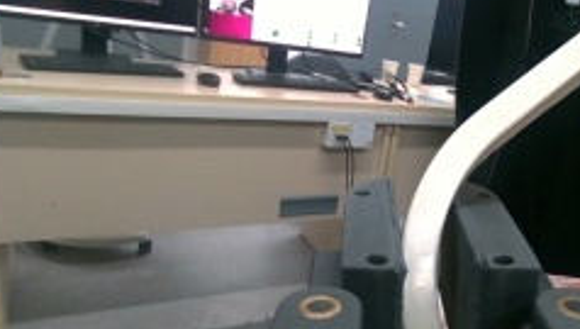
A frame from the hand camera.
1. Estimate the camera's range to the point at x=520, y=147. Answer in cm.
Approx. 152.4 centimeters
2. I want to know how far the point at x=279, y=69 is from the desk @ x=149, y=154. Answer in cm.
Approx. 69.6 centimeters
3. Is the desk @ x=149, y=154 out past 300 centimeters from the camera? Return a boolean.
False
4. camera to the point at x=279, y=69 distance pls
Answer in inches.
Approx. 79.5 inches
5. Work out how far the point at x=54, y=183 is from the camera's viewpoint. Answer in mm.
Approx. 1446 millimeters
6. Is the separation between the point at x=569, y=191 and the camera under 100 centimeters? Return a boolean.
False
